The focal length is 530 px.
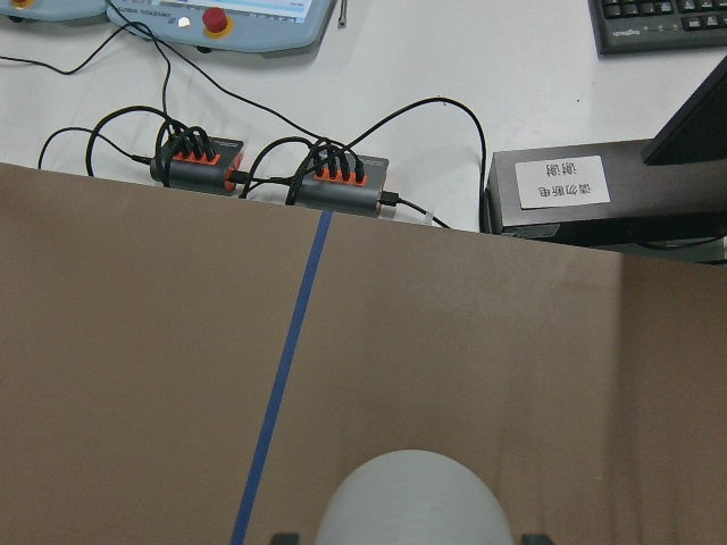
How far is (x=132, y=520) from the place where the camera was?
0.404 metres

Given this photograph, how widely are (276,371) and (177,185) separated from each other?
0.285 metres

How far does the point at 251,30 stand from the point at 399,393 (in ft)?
1.609

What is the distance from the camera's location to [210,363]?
439 mm

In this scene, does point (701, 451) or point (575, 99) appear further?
point (575, 99)

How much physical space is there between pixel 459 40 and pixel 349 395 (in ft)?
1.541

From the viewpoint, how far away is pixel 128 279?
475mm

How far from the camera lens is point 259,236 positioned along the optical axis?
0.474m

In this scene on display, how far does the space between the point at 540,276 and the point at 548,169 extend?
0.126 m

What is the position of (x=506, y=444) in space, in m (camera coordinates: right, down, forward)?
(0.105, 0.130, 0.391)

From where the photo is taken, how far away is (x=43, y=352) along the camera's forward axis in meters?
0.460

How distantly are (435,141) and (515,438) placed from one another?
35.0cm

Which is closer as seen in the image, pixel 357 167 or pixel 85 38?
pixel 357 167

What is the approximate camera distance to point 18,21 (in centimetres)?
75.6

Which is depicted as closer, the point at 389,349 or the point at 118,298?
the point at 389,349

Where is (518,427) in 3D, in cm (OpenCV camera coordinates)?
(11.5, 11.8, 39.5)

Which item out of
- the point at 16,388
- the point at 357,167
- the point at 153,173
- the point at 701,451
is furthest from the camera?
the point at 153,173

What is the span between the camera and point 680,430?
0.381 meters

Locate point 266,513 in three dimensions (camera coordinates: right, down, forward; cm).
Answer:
(-7.4, 18.3, 39.4)

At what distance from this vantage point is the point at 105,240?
0.491 meters

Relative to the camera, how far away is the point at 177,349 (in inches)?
17.58

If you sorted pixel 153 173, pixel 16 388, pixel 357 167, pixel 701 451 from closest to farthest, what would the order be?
pixel 701 451 < pixel 16 388 < pixel 357 167 < pixel 153 173

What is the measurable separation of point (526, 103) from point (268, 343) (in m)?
0.407
